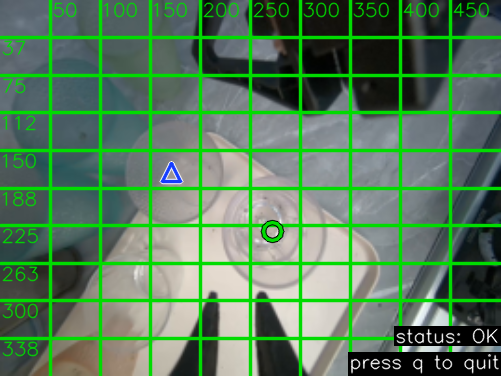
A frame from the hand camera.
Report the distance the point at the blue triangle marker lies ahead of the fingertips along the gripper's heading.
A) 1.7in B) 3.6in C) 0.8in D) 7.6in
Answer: B)
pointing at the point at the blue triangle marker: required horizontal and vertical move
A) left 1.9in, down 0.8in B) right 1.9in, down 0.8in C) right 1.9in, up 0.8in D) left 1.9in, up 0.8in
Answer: D)
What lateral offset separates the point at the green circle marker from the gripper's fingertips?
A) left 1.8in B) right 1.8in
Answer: B)
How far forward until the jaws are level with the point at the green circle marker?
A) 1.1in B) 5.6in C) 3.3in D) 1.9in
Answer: B)
